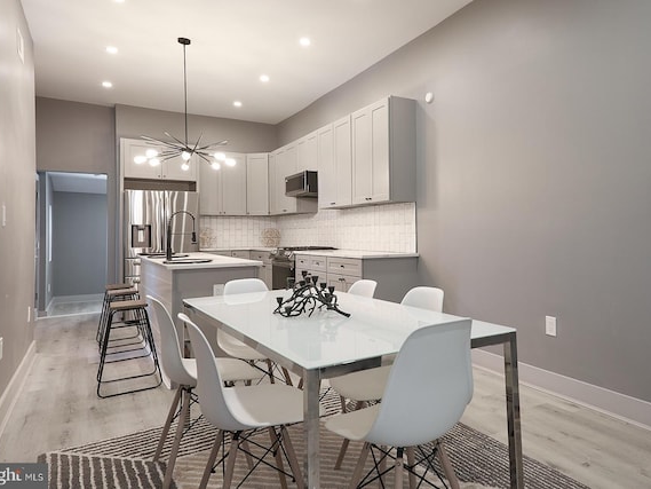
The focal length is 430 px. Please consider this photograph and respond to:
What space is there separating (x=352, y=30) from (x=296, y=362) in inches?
145

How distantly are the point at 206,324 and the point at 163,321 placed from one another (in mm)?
1498

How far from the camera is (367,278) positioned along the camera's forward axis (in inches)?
159

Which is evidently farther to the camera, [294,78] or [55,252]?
[55,252]

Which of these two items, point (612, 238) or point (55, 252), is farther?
point (55, 252)

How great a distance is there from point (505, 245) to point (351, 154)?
6.68ft

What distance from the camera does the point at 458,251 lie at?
12.5ft

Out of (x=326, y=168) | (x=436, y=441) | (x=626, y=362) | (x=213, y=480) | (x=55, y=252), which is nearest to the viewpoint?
(x=436, y=441)

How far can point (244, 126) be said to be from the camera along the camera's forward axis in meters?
7.13

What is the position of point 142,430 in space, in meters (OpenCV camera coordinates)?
(-1.06, 1.08, 2.55)

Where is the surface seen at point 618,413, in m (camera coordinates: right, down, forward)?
(1.78, 1.03, 2.60)

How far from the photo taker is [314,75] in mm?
5204

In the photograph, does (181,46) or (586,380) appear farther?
(181,46)

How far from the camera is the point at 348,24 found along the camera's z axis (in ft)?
13.1

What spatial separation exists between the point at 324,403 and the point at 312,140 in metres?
3.61

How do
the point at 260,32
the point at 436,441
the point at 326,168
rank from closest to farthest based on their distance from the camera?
1. the point at 436,441
2. the point at 260,32
3. the point at 326,168

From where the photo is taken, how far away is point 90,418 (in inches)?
107

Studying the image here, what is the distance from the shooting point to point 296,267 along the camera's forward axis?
5157mm

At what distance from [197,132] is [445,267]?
15.2 feet

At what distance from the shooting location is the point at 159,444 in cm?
214

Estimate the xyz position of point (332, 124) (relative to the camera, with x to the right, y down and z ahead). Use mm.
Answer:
(83, -1410, 5101)

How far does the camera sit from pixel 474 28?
3.61 meters

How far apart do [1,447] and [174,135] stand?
5.09 meters
